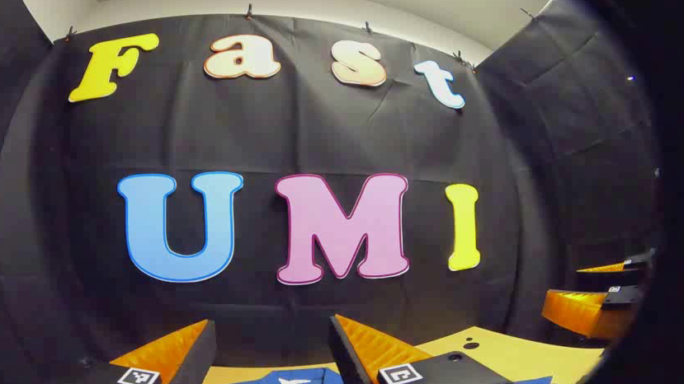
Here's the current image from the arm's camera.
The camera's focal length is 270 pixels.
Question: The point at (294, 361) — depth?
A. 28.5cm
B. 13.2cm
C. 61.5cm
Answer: C. 61.5cm

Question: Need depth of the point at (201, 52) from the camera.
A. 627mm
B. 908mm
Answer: A. 627mm

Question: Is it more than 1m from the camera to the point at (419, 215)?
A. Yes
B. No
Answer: B. No

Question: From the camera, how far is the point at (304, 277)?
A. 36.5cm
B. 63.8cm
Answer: B. 63.8cm

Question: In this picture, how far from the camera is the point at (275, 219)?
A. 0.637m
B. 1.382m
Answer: A. 0.637m

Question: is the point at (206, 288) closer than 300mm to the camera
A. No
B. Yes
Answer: A. No

